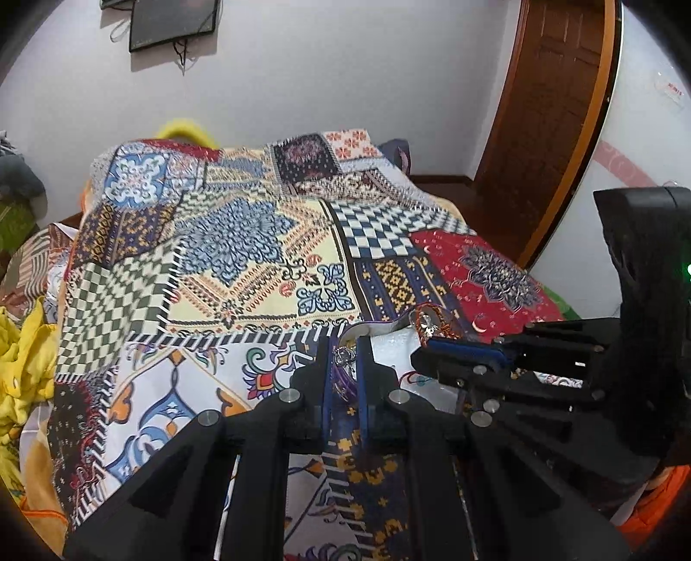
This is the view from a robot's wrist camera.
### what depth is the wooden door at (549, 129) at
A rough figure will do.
about 112 centimetres

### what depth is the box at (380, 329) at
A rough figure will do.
about 20 centimetres

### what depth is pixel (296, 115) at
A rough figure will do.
about 114 centimetres

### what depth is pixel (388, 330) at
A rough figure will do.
about 20 centimetres

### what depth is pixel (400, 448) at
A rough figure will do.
about 6 centimetres

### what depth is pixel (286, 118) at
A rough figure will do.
about 114 centimetres

